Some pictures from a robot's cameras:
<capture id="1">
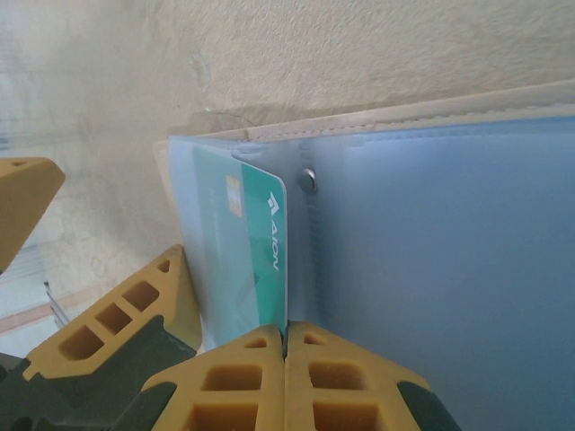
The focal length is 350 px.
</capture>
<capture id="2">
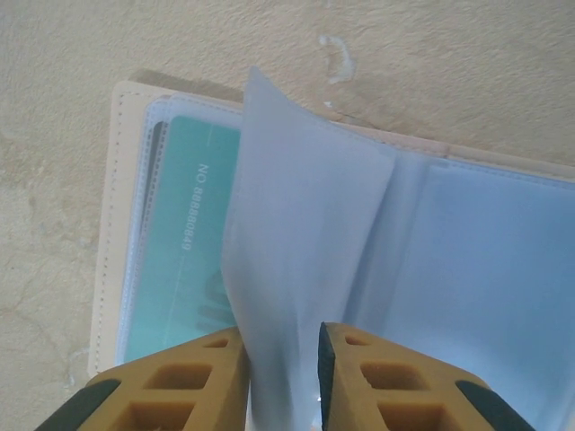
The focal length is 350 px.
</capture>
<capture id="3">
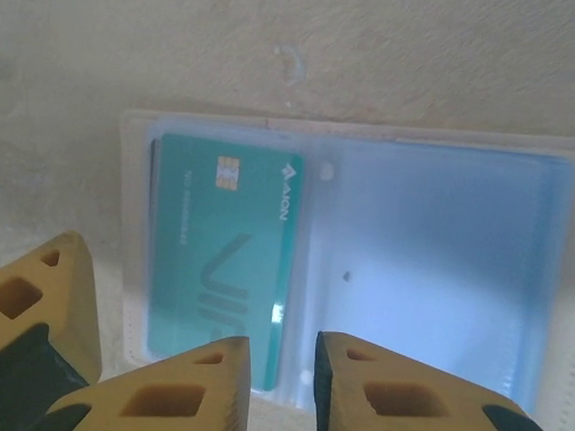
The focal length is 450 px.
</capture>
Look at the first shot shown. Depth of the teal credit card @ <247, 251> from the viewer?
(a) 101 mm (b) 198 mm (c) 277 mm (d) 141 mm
(a) 101 mm
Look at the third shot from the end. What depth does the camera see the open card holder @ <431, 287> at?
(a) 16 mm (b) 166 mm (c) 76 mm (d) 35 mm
(c) 76 mm
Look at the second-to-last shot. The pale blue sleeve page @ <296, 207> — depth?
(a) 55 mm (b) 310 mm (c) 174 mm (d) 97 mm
(d) 97 mm
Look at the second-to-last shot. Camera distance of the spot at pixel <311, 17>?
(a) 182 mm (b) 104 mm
(b) 104 mm
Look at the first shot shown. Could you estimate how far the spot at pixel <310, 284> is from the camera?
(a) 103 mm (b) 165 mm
(a) 103 mm
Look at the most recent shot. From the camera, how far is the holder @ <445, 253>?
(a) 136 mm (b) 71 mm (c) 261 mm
(a) 136 mm
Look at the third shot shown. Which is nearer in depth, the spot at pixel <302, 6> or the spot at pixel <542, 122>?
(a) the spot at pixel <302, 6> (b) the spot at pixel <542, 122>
(b) the spot at pixel <542, 122>
